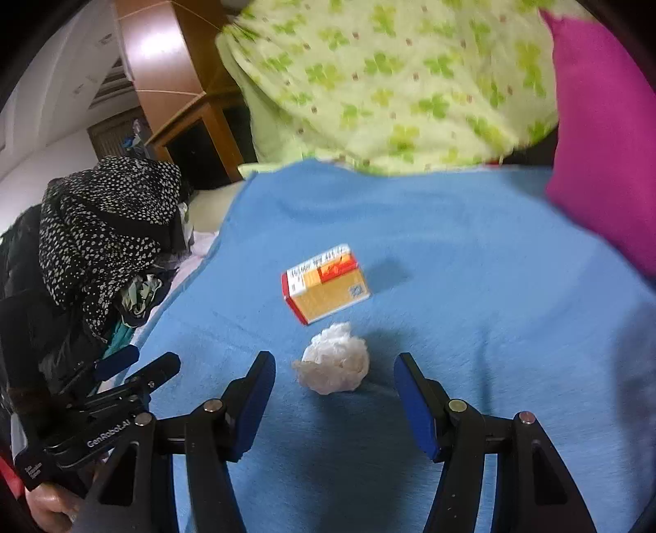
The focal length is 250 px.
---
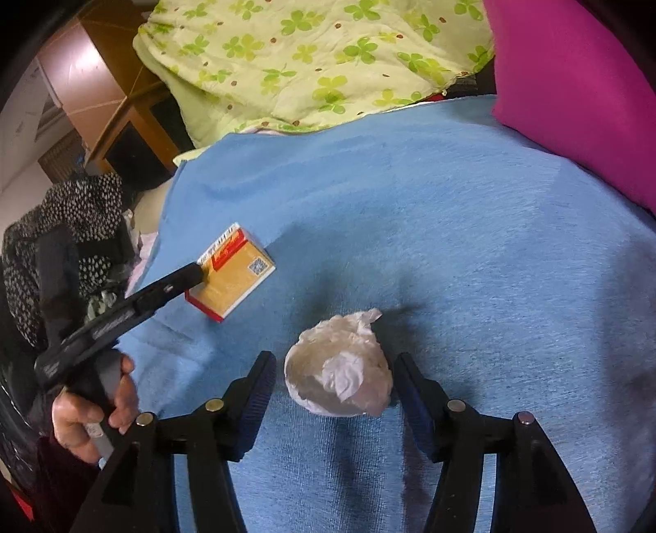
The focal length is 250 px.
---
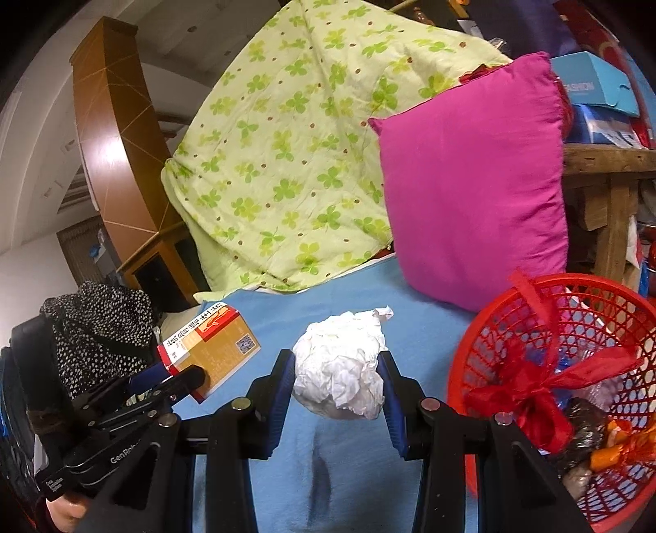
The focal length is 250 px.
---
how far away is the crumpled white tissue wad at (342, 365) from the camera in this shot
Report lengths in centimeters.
10.6cm
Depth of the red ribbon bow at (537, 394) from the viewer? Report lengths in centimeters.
13.3cm
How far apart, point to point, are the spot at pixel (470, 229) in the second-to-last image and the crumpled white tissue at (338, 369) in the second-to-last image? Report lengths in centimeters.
14.3cm
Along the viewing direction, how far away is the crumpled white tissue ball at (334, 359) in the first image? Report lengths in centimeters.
18.2cm
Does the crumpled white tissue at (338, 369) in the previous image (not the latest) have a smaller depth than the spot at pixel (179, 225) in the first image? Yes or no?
yes
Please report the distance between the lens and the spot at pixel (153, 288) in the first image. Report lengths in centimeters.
45.6cm
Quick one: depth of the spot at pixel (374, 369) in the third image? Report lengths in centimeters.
11.2cm
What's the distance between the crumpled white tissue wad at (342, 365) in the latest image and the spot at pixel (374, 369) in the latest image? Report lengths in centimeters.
1.6cm
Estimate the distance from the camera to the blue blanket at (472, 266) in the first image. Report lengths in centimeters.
24.9cm
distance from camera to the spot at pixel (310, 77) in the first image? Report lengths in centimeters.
63.5cm
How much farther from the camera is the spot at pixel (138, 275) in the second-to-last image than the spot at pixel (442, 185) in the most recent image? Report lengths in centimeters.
16.9cm
